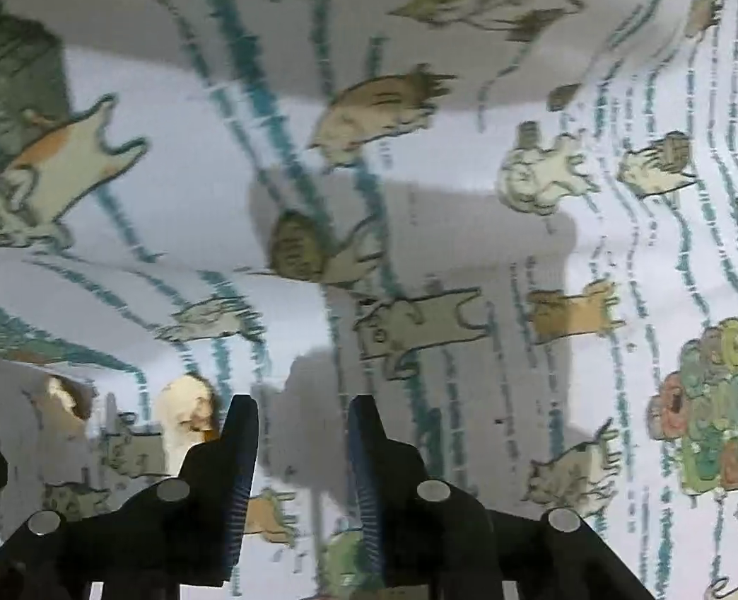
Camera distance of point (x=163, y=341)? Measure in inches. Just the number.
6.0

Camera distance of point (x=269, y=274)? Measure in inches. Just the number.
5.4

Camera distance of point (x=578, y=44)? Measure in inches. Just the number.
3.7

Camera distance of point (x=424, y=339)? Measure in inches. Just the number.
6.1

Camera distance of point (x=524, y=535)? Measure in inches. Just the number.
2.9

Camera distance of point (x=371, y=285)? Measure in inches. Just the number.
6.1

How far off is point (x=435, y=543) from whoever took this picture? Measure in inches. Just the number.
2.8

